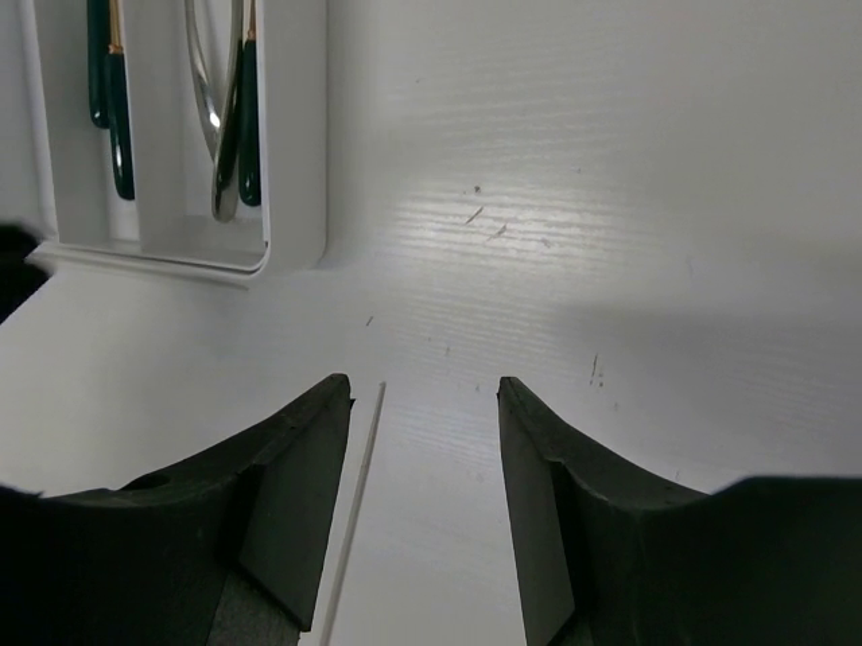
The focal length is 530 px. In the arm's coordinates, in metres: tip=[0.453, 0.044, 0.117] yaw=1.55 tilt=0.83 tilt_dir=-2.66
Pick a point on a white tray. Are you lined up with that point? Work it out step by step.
White tray: at (55, 155)
Spot straight below the gripper: (533, 330)
Error right in the picture ≈ -0.290 m
Error up in the picture ≈ 0.088 m
Picture right, in the arm's axes = (cos(yaw), sin(yaw)) = (cos(1.55), sin(1.55)) = (0.021, 1.000)
Picture up, in the arm's axes = (-sin(yaw), cos(yaw)) = (-1.000, 0.021)
Move = error right × picture right + error up × picture up = -0.290 × (0.021, 1.000) + 0.088 × (-1.000, 0.021) = (-0.094, -0.288) m
New position = tip + move = (0.453, 0.044) + (-0.094, -0.288) = (0.359, -0.244) m
Distance to move = √((-0.094)² + (-0.288)²) = 0.303 m
Lined up (within 0.02 m)? 0.303 ≥ 0.02, so no
